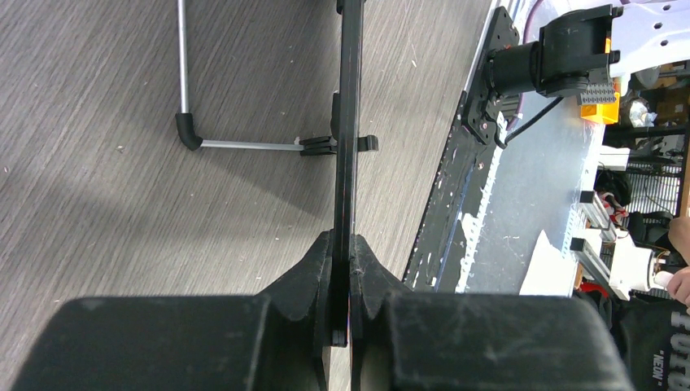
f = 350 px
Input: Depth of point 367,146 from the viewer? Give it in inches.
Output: 12.2in
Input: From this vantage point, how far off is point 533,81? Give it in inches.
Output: 17.6in
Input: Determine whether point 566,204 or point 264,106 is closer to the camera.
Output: point 264,106
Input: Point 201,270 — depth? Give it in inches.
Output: 10.0in
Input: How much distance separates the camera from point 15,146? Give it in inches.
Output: 7.4in
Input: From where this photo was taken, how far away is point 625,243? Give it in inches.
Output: 37.3in
